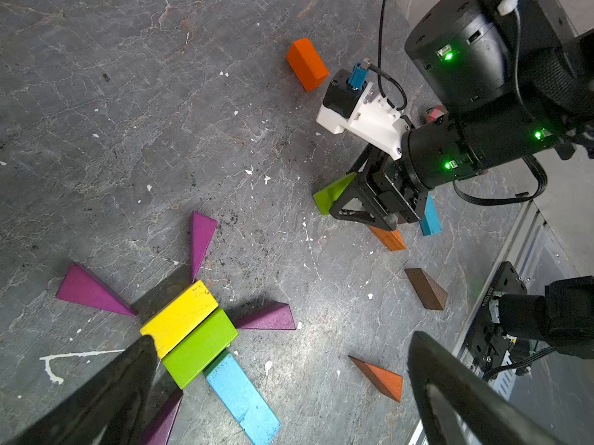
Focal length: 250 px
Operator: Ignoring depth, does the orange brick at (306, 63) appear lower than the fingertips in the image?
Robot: No.
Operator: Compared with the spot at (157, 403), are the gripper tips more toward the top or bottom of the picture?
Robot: The gripper tips are closer to the top edge than the spot at (157, 403).
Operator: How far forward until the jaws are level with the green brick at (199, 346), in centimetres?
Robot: 8.4 cm.
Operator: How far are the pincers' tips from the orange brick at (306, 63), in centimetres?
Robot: About 35.5 cm straight-line.
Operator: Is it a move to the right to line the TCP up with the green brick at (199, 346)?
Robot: No
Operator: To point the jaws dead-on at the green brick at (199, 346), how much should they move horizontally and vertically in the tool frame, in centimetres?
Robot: It's 7.2 cm to the left and 11.2 cm down in the gripper's frame.
